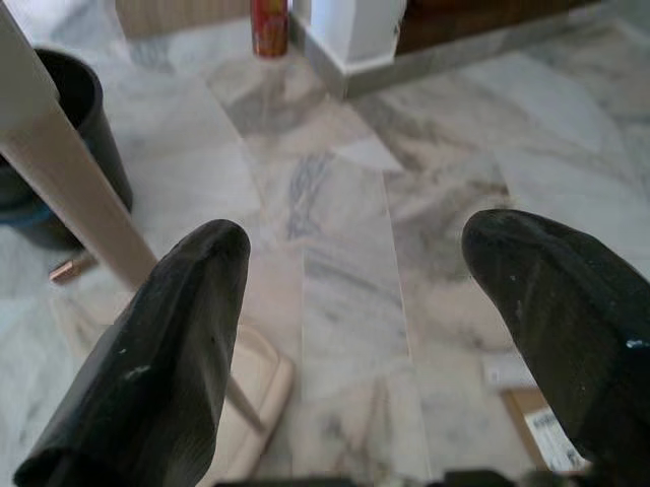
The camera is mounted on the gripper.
Work out how far pixel (213,59) is from pixel (347,105). Report lengths in centimeters.
Answer:
41.0
How far back from the lens is pixel (391,411) (centimeters)?
Answer:
71.2
Which of these two is further from the camera: pixel (484,263), pixel (391,428)?
Answer:
pixel (391,428)
How much distance separates the camera from pixel (300,79) (centimeters)?
Answer:
114.1
Measure pixel (484,263) to pixel (391,428), straight line. Report lengths in centimeters.
Answer:
68.8
Guess how far pixel (213,59) is from the lens. Report lengths in centimeters.
Answer:
115.1
